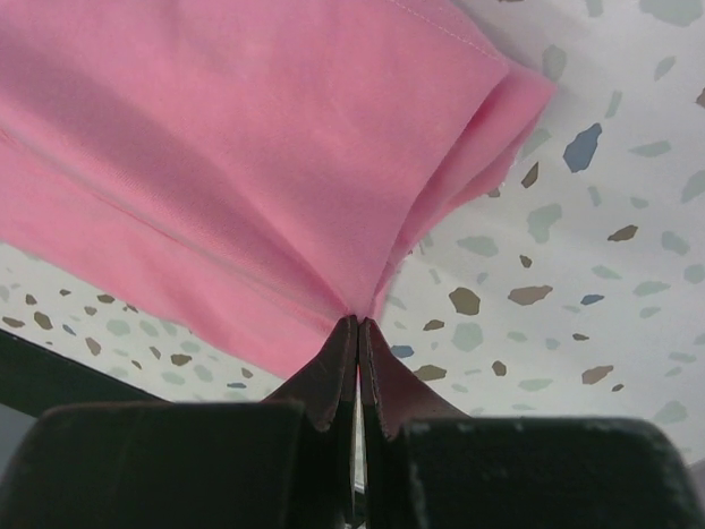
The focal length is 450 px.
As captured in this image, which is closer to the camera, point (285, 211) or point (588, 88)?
point (588, 88)

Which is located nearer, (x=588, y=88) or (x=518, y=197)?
(x=588, y=88)

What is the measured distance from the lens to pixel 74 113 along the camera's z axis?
22.1 cm

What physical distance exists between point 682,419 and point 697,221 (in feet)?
0.483

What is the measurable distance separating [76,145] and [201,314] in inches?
4.63

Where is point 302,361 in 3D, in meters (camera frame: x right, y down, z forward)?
(-0.033, 0.064, 0.291)

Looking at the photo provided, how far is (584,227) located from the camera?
0.210 meters

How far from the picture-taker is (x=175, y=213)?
22.6cm

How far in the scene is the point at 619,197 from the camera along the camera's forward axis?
198 mm

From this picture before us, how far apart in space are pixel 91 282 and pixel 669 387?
0.365 metres

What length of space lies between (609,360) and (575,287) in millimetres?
60

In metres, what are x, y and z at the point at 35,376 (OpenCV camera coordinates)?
(-0.273, 0.097, 0.385)

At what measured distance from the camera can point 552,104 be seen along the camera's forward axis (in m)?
0.182

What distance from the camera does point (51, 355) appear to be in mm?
365

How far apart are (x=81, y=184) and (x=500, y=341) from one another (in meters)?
0.256

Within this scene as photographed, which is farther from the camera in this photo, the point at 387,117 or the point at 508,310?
the point at 508,310

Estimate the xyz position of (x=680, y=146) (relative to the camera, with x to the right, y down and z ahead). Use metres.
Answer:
(0.136, -0.049, 0.180)

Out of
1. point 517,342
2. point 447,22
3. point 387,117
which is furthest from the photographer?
point 517,342

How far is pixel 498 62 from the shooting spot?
0.173 metres

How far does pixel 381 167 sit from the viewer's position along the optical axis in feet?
0.660

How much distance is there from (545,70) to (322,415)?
16.6 cm

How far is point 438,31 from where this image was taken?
0.573 ft

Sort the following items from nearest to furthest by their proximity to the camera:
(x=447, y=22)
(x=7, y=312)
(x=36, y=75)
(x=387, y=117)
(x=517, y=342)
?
(x=447, y=22)
(x=387, y=117)
(x=36, y=75)
(x=517, y=342)
(x=7, y=312)
